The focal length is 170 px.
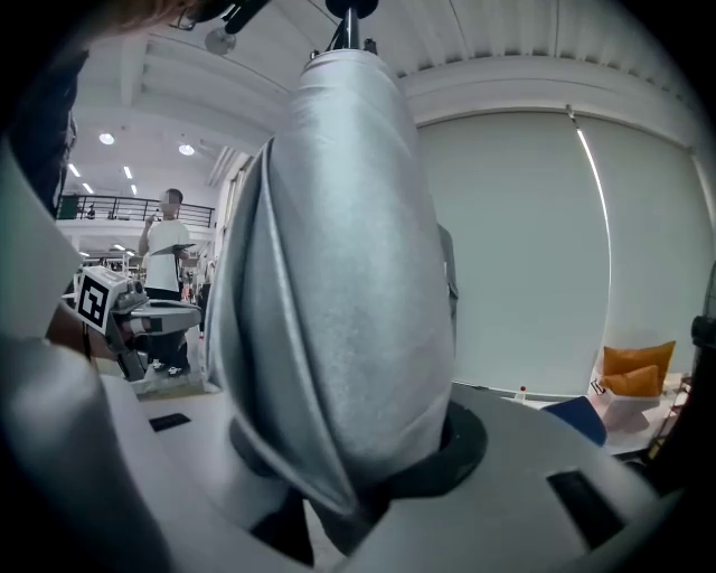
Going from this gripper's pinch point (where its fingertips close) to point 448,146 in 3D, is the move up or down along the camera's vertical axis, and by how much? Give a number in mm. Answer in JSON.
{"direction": "up", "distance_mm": 1153}

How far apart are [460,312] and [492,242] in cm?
50.7

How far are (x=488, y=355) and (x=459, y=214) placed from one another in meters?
0.971

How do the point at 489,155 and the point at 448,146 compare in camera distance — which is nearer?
the point at 489,155

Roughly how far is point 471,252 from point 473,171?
58.9cm

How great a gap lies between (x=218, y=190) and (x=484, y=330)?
778.0cm

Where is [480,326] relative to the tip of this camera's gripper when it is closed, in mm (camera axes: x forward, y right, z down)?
(851, 800, 193)

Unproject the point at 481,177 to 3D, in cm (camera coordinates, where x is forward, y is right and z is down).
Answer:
(88.8, 83.9, -76.3)

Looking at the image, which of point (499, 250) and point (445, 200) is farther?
point (445, 200)

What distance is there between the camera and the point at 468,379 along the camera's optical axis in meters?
0.986

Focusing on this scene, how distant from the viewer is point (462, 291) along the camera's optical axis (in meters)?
1.020

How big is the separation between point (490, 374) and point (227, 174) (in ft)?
24.252

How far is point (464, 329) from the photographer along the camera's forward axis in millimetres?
1012

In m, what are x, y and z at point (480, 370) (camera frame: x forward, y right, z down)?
(0.945, 0.828, 0.563)

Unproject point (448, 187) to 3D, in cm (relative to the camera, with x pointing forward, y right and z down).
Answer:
(103.1, 63.8, -72.8)

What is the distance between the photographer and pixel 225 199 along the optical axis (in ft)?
13.288

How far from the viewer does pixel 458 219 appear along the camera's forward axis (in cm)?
101.3

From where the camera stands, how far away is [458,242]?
1.024 m

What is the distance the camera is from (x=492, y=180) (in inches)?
33.46

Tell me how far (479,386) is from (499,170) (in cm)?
149.2

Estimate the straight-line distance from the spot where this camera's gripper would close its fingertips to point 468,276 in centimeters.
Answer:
115.3

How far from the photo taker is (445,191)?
3.418ft

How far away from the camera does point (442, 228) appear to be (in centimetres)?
71.6
